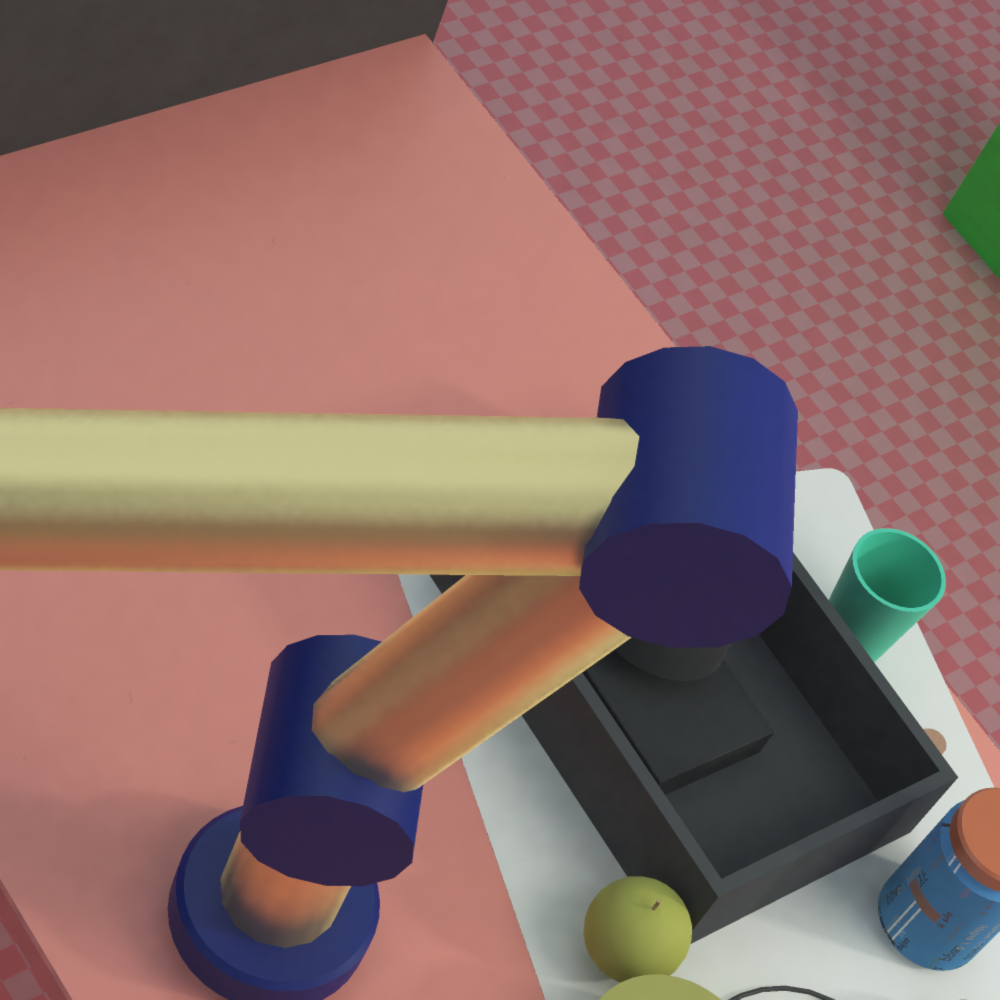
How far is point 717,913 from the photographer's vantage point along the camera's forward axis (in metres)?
1.47

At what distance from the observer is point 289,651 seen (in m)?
1.29

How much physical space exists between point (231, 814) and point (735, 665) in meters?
0.39

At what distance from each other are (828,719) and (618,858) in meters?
0.19

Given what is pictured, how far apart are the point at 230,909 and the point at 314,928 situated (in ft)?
0.16

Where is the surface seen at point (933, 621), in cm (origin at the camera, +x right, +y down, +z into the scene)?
(47.5, 13.3, 265.1)

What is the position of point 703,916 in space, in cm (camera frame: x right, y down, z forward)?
(12.2, 25.0, 145.4)

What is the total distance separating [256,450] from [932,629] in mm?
1725

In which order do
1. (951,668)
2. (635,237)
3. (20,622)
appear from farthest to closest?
1. (635,237)
2. (951,668)
3. (20,622)

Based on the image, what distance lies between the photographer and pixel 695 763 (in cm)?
153.9

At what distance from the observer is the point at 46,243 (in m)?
1.68

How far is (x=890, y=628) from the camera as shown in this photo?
159.8 cm

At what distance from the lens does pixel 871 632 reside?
63.20 inches

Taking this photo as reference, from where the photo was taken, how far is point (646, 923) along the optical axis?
142.8 centimetres

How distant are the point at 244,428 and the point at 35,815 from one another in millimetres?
477

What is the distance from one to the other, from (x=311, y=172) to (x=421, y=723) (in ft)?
2.32

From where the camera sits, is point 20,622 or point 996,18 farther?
point 996,18

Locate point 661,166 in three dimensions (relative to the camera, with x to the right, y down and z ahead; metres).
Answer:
(0.197, -0.407, 2.952)

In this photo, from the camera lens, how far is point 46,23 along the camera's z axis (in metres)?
1.63

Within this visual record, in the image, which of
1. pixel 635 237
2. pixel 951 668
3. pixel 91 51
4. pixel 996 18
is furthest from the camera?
pixel 996 18

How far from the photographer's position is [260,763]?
1251 millimetres

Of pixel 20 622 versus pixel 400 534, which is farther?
pixel 20 622
